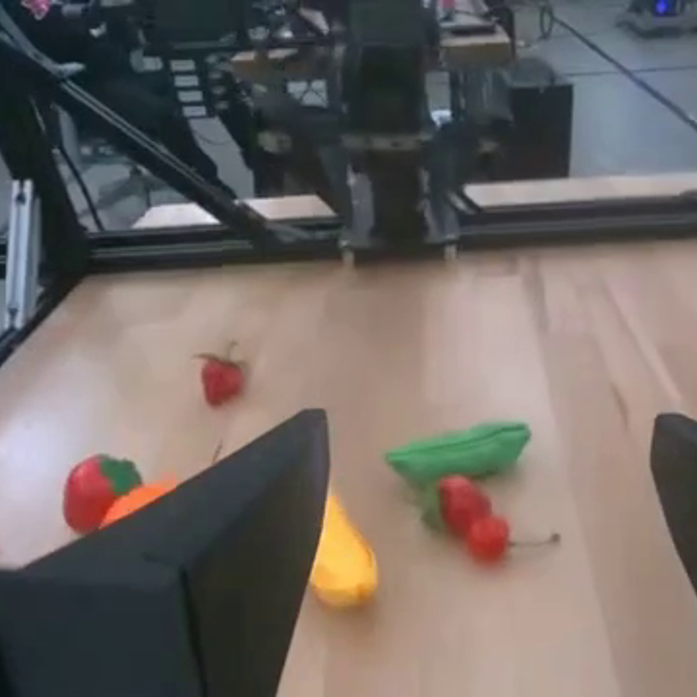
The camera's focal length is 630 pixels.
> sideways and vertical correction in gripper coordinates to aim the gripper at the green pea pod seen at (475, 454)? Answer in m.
0.01 m to the right / 0.15 m down.
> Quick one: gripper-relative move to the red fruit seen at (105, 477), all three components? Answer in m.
0.21 m to the left / 0.15 m down / 0.23 m forward.
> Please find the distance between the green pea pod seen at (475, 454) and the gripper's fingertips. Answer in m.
About 0.29 m.
